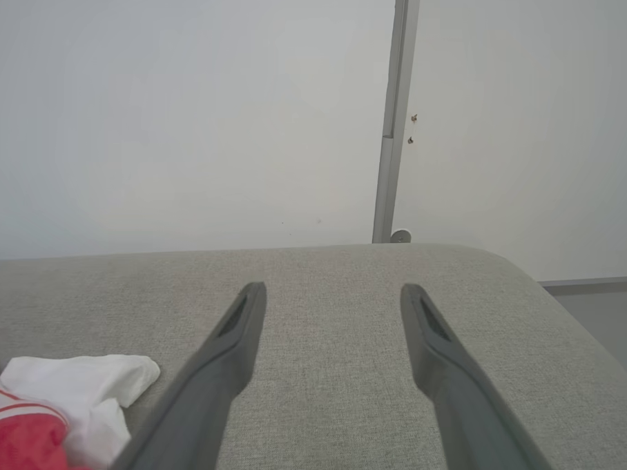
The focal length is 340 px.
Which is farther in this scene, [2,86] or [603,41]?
[603,41]

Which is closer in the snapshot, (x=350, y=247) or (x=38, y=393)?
(x=38, y=393)

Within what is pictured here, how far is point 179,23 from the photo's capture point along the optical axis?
436 millimetres

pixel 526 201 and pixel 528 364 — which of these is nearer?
pixel 528 364

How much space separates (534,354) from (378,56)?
0.411 m

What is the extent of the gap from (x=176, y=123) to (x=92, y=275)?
24.0 cm

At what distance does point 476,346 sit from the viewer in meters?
0.286

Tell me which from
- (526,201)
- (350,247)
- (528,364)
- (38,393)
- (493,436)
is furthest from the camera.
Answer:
(526,201)

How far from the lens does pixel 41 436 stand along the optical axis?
6.74 inches

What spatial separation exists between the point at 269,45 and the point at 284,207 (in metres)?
0.239

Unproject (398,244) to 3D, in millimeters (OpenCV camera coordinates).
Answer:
(113, 13, 450)

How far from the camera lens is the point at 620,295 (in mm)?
867

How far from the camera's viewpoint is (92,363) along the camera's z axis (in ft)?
0.790

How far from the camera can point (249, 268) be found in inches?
15.05

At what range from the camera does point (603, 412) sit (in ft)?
0.761

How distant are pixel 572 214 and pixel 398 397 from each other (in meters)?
0.719

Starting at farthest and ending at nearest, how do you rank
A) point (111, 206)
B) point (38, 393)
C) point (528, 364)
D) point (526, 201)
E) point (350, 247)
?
point (526, 201) → point (111, 206) → point (350, 247) → point (528, 364) → point (38, 393)

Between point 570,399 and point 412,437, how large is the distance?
12.8cm

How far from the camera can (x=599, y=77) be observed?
58.3 cm

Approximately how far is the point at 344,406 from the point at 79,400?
166mm

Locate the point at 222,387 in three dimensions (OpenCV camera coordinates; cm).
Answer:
(-2.1, 3.5, 8.1)

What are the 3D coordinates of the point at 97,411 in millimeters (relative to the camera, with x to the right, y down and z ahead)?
(-117, 96, 188)

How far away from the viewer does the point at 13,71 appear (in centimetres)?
44.2
